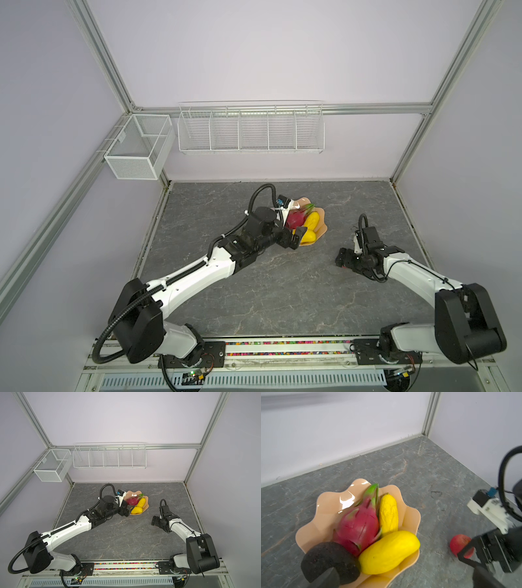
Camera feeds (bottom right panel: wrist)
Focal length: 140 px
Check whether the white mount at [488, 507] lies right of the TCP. Yep
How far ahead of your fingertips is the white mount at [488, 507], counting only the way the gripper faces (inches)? Something like 6.8in.
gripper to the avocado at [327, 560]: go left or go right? I'm going with left.
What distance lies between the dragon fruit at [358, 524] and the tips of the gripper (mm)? My estimate: 193mm.
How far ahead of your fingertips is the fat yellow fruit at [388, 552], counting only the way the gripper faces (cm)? Roughly 12.2cm.
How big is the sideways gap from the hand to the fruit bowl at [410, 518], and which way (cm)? I'd say 2.6cm to the right.
